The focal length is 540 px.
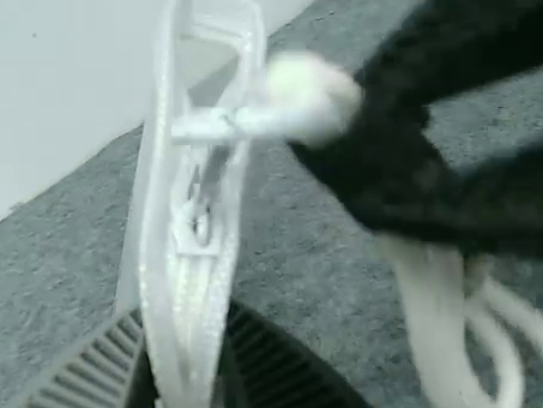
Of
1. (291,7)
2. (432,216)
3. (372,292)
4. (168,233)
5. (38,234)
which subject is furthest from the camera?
(291,7)

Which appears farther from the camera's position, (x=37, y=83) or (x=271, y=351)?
(x=37, y=83)

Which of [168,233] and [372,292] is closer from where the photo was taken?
[168,233]

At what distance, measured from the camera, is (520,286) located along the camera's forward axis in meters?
0.262

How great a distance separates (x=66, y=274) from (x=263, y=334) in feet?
0.907

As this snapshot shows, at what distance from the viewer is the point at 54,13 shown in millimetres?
421

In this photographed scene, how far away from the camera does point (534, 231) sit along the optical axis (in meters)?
0.076

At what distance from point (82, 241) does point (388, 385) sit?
0.751 feet

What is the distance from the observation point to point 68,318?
1.040 ft

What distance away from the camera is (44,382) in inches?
3.57

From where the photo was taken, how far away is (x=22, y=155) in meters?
0.436

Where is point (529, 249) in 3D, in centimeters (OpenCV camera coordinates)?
(3.6, 0.6, 7.9)

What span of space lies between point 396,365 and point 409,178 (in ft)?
0.602

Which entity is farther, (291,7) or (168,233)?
(291,7)

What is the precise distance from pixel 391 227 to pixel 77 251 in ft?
1.033

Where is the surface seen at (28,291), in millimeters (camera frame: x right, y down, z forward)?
(-161, 57, 346)

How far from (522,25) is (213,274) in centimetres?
6.8

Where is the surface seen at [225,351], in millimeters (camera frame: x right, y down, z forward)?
(-9, 28, 102)

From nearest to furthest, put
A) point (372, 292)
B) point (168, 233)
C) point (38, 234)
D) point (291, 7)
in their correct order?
point (168, 233), point (372, 292), point (38, 234), point (291, 7)

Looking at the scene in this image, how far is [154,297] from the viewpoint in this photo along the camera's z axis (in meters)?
0.104

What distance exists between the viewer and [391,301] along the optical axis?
0.272m

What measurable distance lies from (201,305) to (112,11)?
0.411 m

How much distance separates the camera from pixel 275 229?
32.6cm
